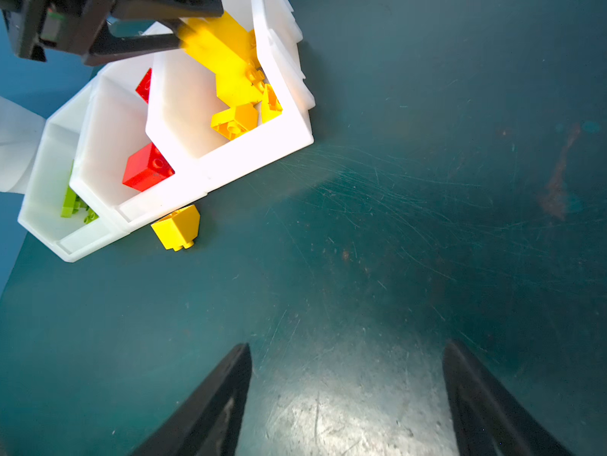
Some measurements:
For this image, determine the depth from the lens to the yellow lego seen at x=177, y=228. It's 25.4 cm away.
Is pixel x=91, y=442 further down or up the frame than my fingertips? In the frame, pixel x=91, y=442 appears further down.
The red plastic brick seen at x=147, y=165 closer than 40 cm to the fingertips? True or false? true
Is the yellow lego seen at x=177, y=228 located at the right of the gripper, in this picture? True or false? false
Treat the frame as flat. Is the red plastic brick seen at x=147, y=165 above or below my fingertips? The red plastic brick seen at x=147, y=165 appears above the fingertips in the frame.
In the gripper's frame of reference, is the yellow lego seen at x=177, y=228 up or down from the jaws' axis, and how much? The gripper should go 4.1 cm down.
